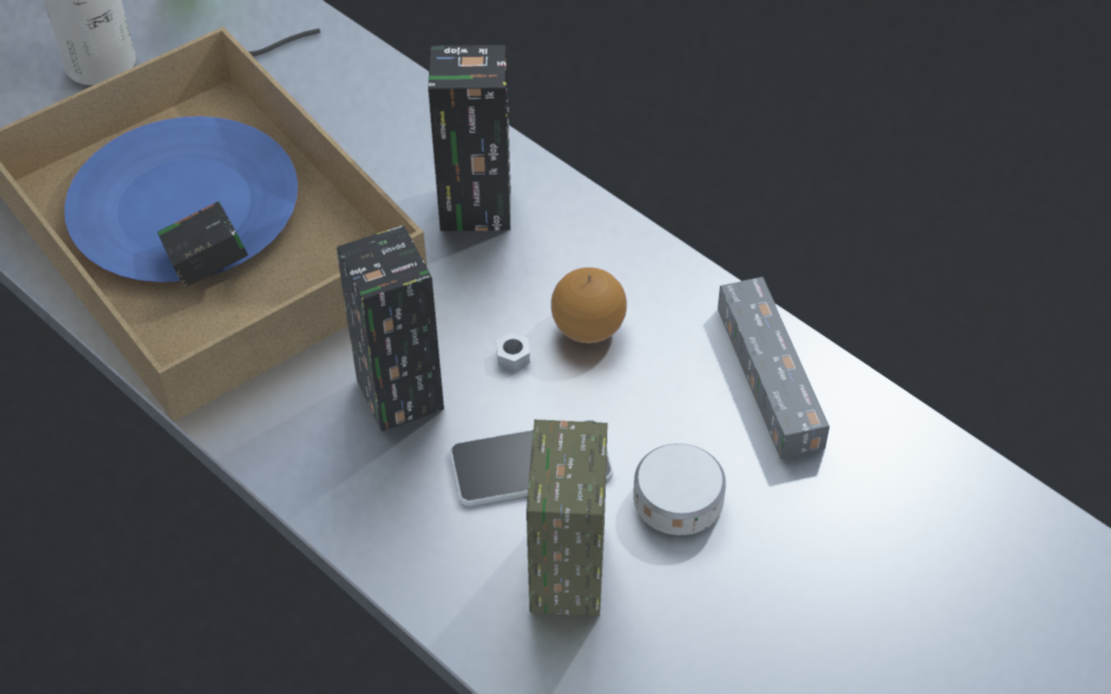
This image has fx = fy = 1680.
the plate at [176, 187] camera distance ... 1.8 m
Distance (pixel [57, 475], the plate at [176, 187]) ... 1.1 m
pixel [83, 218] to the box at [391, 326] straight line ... 0.5 m
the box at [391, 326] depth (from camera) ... 1.5 m
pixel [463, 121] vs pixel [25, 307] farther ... pixel [25, 307]
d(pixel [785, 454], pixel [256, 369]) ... 0.5 m
